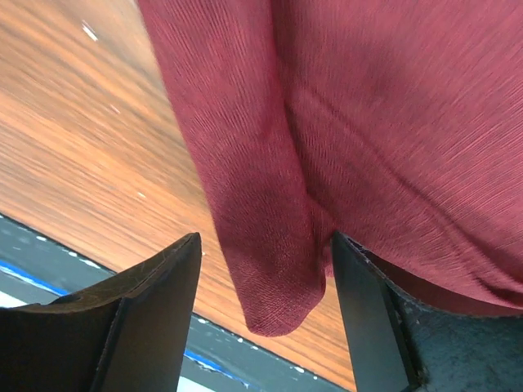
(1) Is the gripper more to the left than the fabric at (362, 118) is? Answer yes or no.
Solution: yes
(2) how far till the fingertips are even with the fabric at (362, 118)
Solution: 1.8 centimetres.
